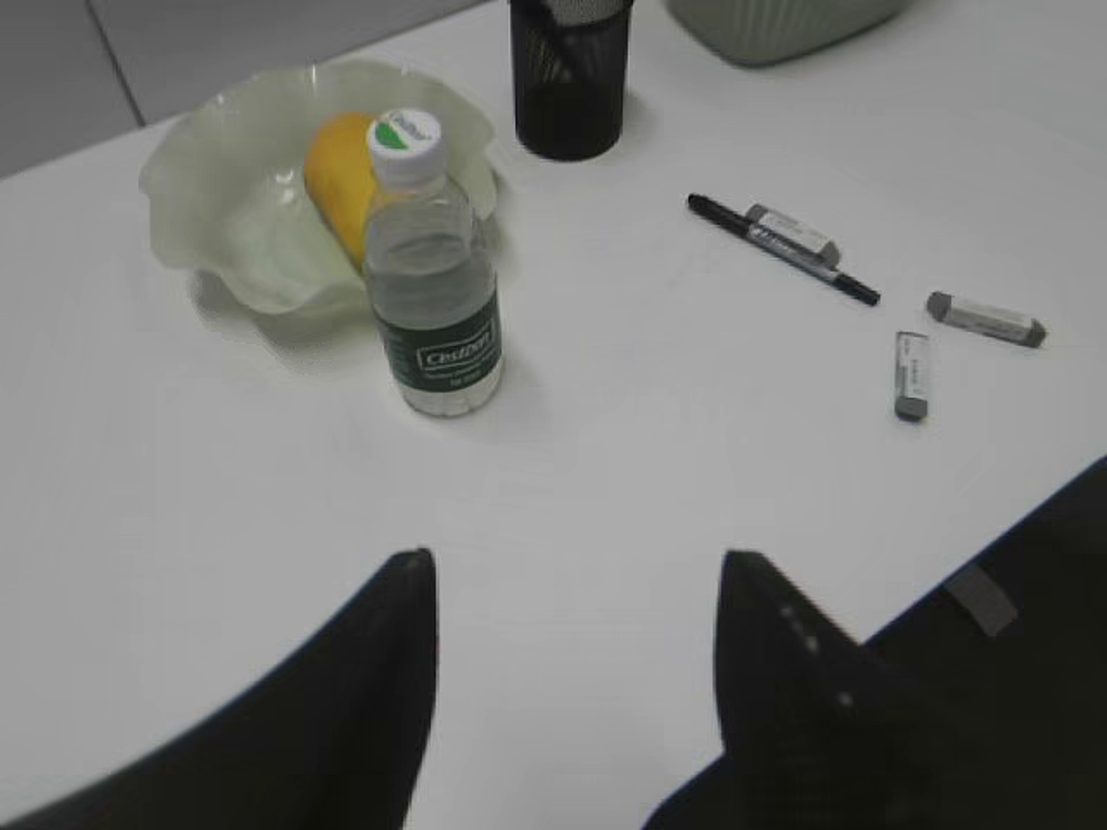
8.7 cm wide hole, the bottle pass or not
Yes.

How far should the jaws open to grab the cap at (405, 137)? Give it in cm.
About 3.0 cm.

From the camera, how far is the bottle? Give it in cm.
About 38.8 cm.

